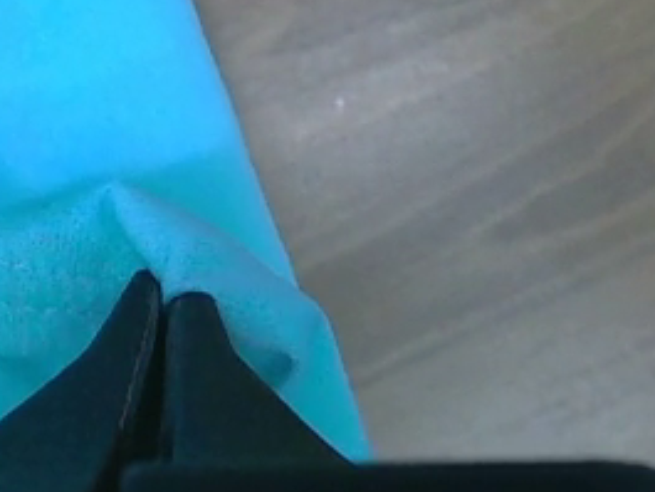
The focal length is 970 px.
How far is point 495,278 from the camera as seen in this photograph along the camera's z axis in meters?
0.224

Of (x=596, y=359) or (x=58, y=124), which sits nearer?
(x=58, y=124)

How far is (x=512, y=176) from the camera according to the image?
0.732 feet

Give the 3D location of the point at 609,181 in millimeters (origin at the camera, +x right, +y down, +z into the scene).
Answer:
(62, -15, 226)

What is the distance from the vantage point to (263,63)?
0.215m

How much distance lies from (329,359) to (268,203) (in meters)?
0.036

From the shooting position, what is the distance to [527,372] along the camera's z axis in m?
0.226

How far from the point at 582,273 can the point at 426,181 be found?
4.0 cm

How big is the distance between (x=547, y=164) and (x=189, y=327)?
0.419 ft

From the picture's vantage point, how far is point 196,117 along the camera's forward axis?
0.202m

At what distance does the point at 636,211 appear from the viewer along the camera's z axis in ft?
0.746

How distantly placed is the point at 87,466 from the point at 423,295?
0.150m

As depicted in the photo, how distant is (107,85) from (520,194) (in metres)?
0.095

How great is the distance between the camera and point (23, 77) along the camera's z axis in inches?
7.71

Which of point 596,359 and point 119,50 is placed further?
point 596,359

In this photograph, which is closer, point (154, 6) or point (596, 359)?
point (154, 6)

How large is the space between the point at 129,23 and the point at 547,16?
94mm

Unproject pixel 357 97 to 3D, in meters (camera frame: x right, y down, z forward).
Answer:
(0.006, -0.033, 0.218)

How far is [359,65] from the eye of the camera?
0.217 meters

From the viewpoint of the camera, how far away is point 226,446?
0.275 ft

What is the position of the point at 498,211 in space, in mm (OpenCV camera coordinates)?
(37, -8, 223)
